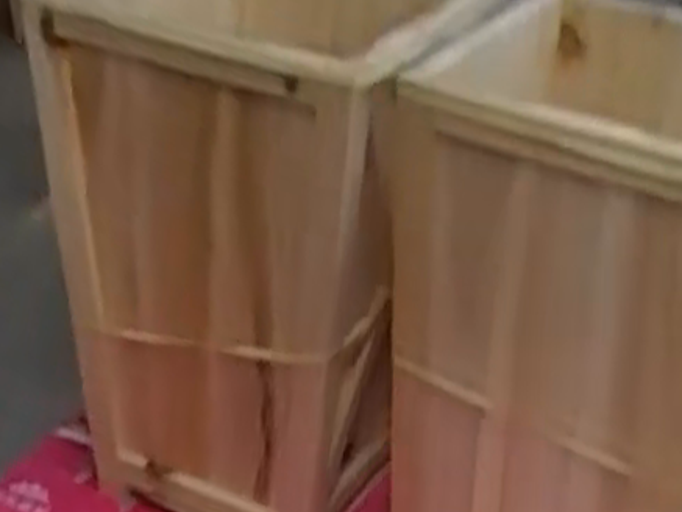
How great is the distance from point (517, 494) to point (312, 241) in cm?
24.2

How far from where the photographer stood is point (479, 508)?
2.969ft

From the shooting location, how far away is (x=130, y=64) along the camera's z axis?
79.8 centimetres

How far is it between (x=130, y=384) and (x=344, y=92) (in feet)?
1.199

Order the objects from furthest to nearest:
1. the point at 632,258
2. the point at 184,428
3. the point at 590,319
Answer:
the point at 184,428, the point at 590,319, the point at 632,258

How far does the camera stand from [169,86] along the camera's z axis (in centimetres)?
78.6

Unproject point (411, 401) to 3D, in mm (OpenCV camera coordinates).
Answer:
(51, 106, 874)

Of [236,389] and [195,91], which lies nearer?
[195,91]

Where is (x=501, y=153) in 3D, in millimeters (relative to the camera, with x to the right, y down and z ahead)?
(98, -62, 740)

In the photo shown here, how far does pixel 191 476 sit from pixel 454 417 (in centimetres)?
25.7

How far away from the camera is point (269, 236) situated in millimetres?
842

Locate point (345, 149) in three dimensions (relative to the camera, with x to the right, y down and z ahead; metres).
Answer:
(0.003, -0.065, 0.752)

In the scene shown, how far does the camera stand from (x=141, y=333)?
3.034ft

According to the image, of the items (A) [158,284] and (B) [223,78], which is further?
(A) [158,284]

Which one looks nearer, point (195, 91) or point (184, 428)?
point (195, 91)

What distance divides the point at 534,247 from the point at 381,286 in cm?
10.9

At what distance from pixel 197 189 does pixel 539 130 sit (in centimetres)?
25.4

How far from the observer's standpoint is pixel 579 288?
83.8 centimetres

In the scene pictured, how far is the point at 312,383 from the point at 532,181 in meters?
0.233

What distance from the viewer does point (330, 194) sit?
79.4 centimetres

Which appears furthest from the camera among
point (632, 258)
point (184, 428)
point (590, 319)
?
point (184, 428)

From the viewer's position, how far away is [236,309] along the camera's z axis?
2.903 feet

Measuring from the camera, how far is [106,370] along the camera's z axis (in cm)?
97.5
